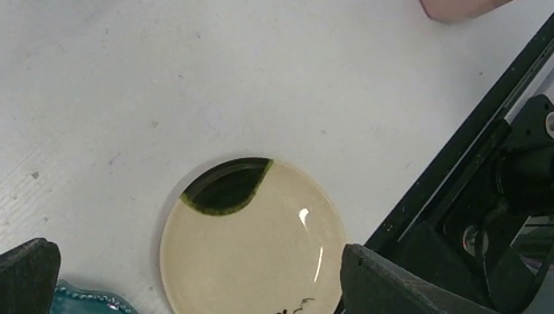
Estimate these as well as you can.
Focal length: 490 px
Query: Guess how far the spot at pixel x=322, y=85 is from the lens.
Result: 432 mm
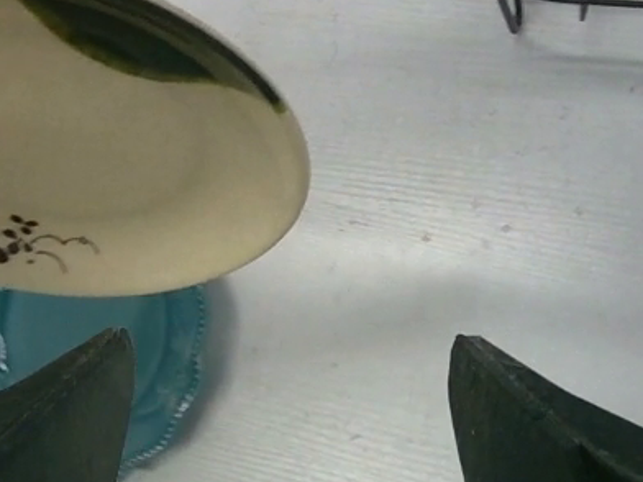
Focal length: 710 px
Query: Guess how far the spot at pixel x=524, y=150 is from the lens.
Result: 387 mm
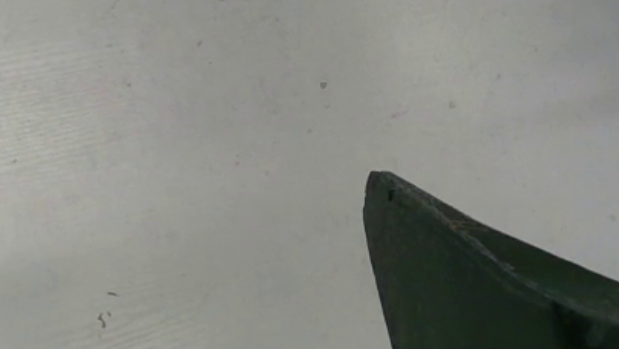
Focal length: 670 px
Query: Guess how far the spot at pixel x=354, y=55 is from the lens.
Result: 445 mm
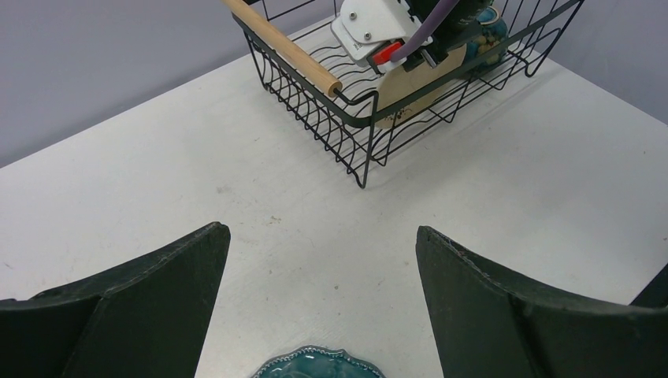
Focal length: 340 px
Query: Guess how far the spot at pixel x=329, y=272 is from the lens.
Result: 430 mm
